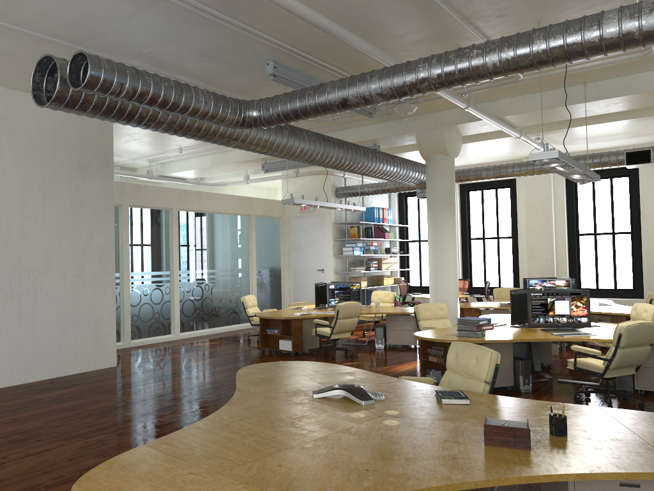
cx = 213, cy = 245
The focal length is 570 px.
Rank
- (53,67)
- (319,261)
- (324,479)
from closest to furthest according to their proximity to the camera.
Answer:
(324,479) → (53,67) → (319,261)

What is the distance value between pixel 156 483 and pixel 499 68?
448cm

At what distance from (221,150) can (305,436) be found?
425 inches

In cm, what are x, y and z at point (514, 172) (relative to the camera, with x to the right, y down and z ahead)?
(639, -155, 1204)

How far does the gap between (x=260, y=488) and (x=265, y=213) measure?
13.4 meters

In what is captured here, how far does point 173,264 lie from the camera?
13.1m

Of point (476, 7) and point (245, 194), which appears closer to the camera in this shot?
point (476, 7)

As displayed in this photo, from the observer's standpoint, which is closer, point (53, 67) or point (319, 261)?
point (53, 67)

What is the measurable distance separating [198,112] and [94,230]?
4.06m

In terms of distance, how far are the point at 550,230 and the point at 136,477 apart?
15409 millimetres

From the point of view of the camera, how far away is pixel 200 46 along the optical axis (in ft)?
23.0

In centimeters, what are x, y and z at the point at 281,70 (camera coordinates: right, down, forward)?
(90, -234, 759)

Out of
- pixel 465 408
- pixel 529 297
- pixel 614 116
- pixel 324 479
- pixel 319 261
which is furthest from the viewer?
pixel 319 261

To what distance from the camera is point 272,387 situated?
4668 millimetres

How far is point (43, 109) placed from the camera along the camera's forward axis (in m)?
8.95

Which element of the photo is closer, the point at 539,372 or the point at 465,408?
the point at 465,408

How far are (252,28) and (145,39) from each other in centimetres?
130

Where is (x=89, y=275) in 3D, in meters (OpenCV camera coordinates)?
(-2.09, 0.51, 9.48)

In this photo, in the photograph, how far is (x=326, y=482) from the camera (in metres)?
2.65

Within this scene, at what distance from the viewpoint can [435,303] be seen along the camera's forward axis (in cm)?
948

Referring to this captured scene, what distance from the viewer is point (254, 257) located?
15332 mm

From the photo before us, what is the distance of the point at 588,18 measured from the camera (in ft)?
14.8

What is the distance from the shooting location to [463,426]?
11.4 ft
